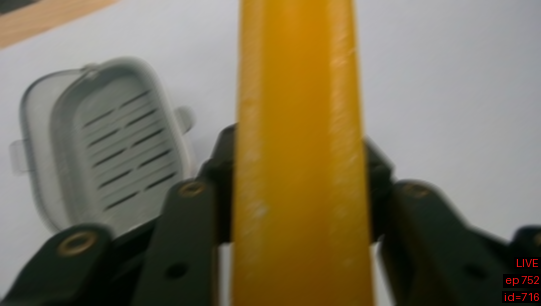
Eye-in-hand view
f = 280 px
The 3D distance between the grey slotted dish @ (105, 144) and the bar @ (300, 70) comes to 0.17 m.
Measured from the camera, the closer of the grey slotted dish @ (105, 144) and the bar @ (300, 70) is the bar.
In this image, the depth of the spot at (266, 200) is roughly 0.07 m.
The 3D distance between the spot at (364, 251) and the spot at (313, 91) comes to 0.04 m.
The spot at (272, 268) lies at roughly 0.07 m from the camera.
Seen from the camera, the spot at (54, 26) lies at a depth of 0.27 m.
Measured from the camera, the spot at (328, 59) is 0.08 m away.
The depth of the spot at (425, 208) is 0.07 m.
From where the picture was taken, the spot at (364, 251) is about 0.07 m away.
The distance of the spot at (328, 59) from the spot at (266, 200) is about 0.04 m.
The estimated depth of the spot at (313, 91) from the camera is 0.08 m.
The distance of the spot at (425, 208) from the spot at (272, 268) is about 0.04 m.
